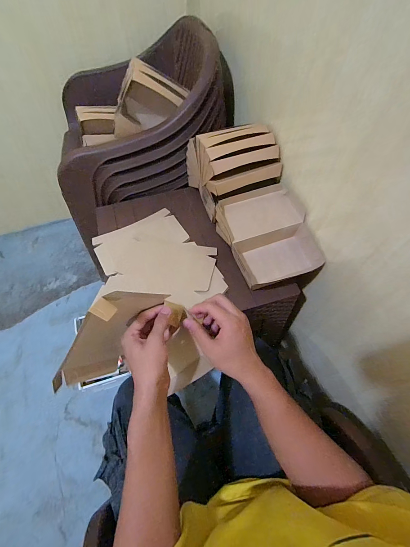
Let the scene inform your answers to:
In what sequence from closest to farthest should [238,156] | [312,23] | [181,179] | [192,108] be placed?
1. [312,23]
2. [238,156]
3. [192,108]
4. [181,179]

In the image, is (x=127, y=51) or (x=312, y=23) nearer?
(x=312, y=23)

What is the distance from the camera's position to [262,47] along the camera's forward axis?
2.124 feet

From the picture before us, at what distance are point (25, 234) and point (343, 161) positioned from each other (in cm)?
166.6

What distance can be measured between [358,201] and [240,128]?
34.6 centimetres

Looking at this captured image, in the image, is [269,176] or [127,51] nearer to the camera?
[269,176]

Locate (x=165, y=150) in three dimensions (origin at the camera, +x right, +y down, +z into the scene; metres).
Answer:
(-0.125, -0.377, 0.784)

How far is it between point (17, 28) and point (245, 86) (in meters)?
0.970

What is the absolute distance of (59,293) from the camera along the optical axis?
1.343m

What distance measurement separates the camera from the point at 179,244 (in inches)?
27.51

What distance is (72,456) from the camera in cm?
95.0

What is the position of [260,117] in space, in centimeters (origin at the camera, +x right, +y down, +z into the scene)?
(14.8, -42.5, 70.8)

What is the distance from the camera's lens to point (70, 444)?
3.184 ft

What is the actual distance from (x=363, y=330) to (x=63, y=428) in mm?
1098

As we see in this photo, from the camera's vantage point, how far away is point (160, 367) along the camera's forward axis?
15.03 inches

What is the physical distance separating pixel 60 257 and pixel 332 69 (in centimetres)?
144.4

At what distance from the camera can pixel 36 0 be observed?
91.2 cm

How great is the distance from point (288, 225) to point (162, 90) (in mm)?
502

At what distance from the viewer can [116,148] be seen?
0.740 metres

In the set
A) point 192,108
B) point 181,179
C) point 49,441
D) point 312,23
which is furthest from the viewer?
point 49,441

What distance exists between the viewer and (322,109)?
1.659ft

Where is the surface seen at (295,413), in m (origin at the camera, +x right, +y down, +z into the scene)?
(0.129, 0.202, 0.385)

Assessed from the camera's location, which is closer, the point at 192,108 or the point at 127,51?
the point at 192,108
